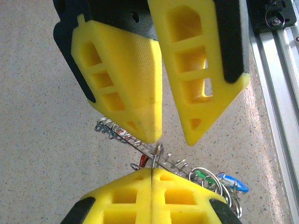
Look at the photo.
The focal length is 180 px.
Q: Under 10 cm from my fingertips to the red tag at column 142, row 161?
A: nope
